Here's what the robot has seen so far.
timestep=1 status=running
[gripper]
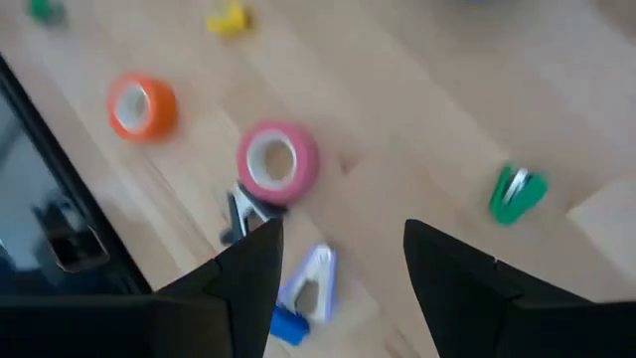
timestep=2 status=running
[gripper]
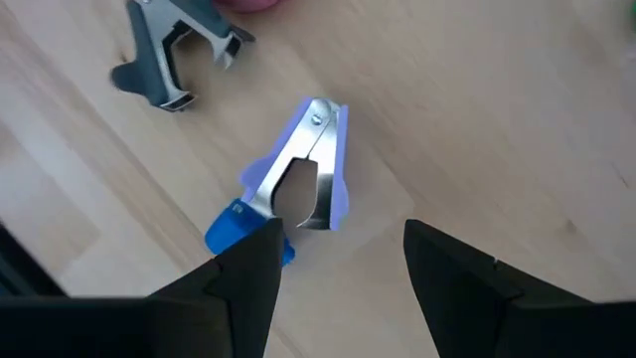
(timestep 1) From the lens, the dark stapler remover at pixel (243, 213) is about 0.269 metres away.
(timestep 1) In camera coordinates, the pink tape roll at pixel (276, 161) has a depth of 0.276 metres.
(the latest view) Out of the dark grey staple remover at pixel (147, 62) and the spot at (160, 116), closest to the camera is the dark grey staple remover at pixel (147, 62).
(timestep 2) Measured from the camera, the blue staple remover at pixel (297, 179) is 0.152 metres away.
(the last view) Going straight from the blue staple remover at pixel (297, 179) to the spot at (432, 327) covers 0.087 metres.
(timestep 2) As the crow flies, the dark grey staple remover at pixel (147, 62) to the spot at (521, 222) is 0.173 metres.
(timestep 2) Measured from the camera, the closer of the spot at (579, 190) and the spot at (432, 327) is the spot at (432, 327).
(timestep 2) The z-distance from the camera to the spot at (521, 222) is 0.142 metres.
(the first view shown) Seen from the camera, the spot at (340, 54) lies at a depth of 0.253 metres.
